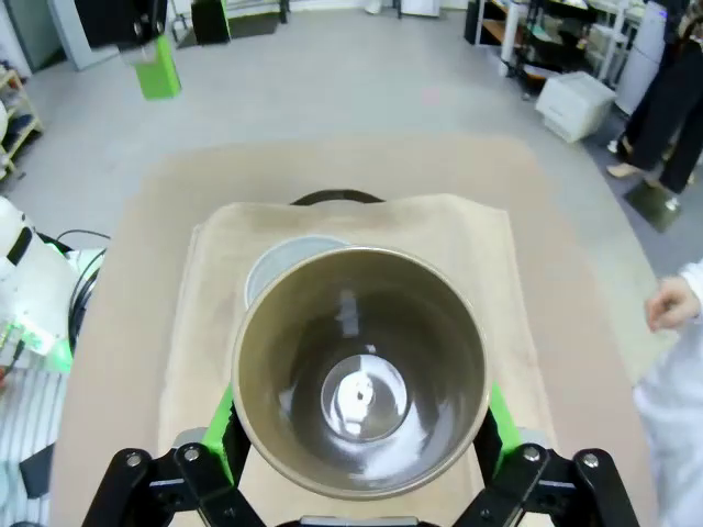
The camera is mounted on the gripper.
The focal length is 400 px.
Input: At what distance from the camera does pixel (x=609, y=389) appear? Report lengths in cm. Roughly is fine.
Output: about 32 centimetres
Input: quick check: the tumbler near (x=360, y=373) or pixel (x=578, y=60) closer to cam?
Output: the tumbler near (x=360, y=373)
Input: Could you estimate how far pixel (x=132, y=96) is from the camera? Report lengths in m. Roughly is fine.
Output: about 2.41 metres
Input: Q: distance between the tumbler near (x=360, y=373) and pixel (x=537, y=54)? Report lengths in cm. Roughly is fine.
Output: about 270 centimetres
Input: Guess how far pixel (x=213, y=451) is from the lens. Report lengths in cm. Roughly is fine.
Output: about 9 centimetres
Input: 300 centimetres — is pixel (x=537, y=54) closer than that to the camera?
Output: yes
